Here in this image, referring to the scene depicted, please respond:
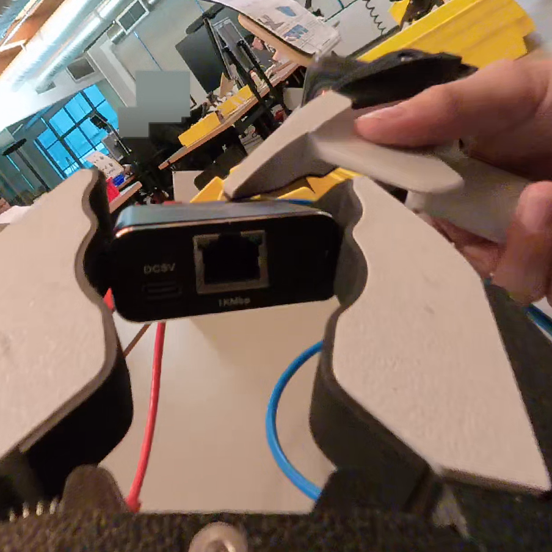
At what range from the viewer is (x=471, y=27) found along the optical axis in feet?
2.29

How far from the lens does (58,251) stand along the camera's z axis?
0.09 m

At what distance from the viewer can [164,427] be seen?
1.437ft

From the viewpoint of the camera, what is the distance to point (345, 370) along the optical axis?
0.251ft

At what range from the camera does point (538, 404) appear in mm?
75

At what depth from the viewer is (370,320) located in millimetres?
85

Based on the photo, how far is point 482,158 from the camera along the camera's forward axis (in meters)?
0.19

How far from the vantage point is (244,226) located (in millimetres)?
113
